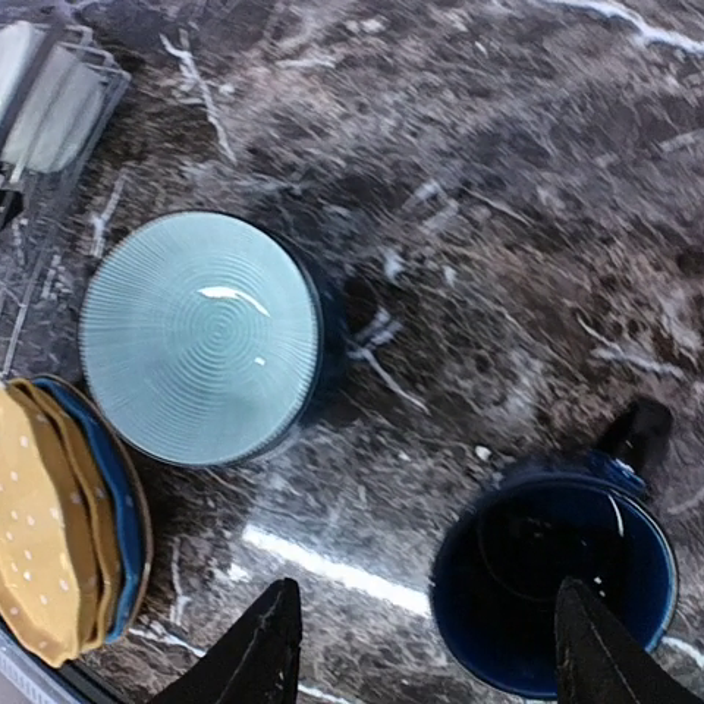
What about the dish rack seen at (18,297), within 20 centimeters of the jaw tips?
No
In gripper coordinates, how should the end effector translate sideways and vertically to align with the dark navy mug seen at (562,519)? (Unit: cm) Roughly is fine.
right by 7, then down by 8
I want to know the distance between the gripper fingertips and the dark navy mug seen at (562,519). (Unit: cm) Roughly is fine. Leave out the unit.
15
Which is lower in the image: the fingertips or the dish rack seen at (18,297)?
The fingertips
